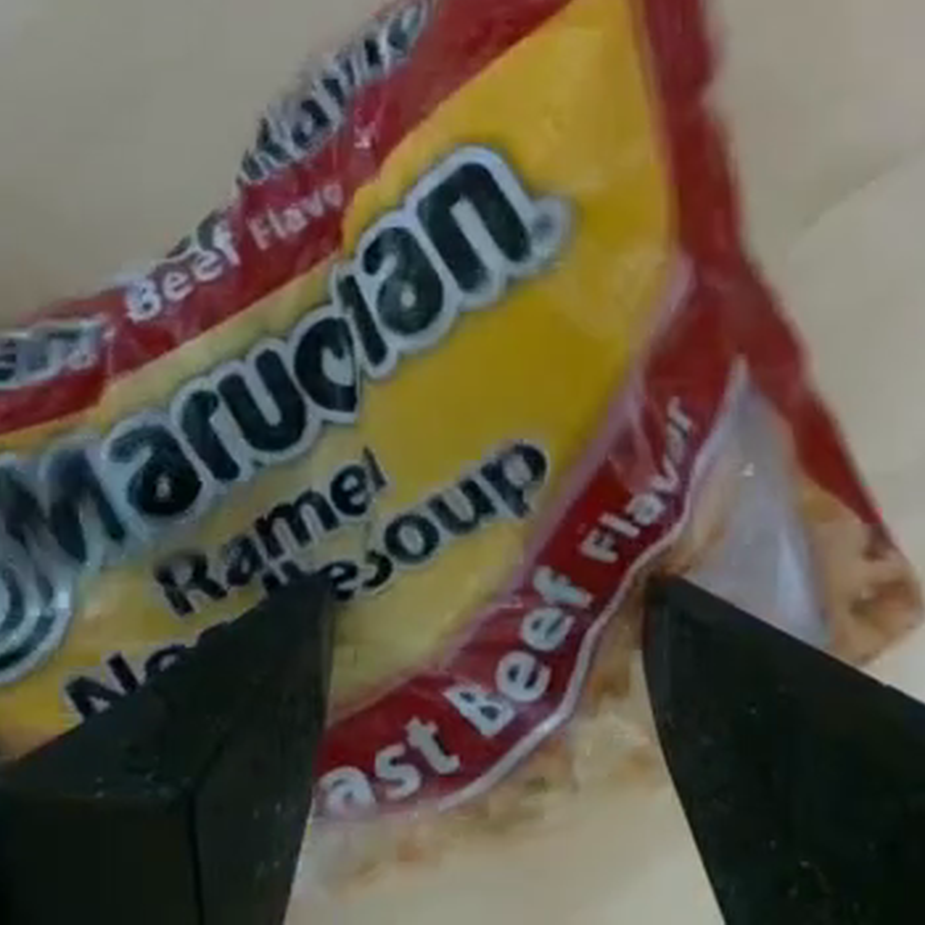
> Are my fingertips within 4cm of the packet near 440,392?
yep
